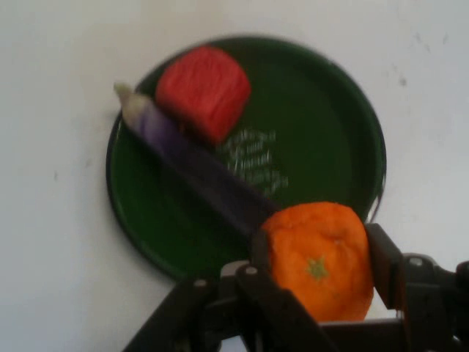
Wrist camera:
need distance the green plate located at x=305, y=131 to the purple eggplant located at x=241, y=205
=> 3.8 inches.
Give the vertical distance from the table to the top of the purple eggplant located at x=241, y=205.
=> 1.7 inches.
